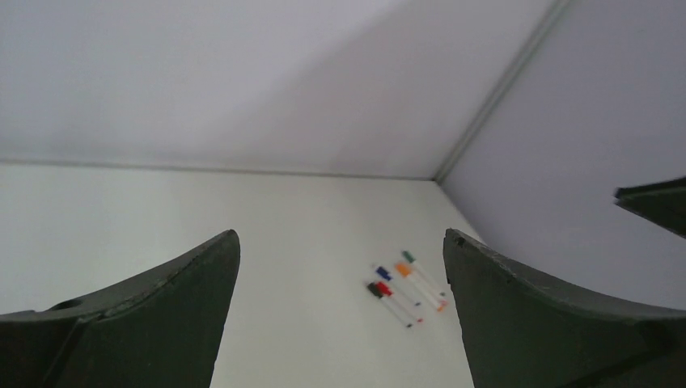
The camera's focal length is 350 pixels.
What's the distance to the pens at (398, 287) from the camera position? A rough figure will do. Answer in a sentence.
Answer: Measured from the camera, the pens at (398, 287) are 0.68 m away.
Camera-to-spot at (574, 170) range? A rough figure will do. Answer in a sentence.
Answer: Along the camera's viewing axis, the spot at (574, 170) is 0.79 m out.
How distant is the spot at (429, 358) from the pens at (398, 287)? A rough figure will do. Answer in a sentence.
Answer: Between the pens at (398, 287) and the spot at (429, 358), the distance is 0.14 m.
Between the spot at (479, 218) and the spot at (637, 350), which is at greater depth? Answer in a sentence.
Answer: Of the spot at (479, 218) and the spot at (637, 350), the more distant from the viewpoint is the spot at (479, 218).
